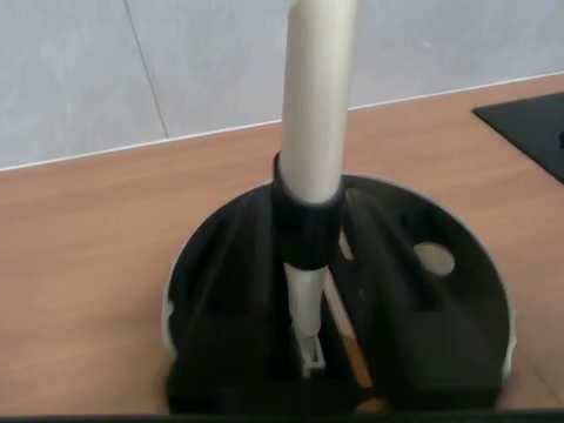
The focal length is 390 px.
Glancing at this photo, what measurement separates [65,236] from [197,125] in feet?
0.962

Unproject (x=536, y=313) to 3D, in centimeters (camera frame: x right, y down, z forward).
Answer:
(24.0, 9.6, 35.6)

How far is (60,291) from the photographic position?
0.389 metres

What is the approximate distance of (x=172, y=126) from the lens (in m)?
0.648

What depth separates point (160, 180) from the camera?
53.7 centimetres

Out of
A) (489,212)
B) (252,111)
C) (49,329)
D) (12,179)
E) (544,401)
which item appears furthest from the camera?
(252,111)

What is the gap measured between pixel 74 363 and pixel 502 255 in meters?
0.436

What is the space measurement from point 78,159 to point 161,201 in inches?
7.72

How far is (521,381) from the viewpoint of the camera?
30.6 cm

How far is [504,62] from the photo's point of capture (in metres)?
0.701

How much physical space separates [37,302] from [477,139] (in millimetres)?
632

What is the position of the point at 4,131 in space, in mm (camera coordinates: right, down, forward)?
(-438, -127, 593)

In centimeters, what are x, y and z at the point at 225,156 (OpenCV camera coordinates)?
(-8.6, -8.2, 57.7)

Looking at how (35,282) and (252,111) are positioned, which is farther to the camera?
(252,111)

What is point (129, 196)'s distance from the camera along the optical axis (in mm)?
510

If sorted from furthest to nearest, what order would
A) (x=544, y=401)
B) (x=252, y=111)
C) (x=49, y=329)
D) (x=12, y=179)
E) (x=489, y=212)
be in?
(x=252, y=111) > (x=12, y=179) > (x=489, y=212) > (x=49, y=329) > (x=544, y=401)

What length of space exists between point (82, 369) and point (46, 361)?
0.037 metres

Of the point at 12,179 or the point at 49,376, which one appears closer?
the point at 49,376

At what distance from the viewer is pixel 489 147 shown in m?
0.580

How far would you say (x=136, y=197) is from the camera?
507mm

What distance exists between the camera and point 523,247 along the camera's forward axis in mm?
420

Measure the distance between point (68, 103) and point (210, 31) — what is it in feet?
0.815
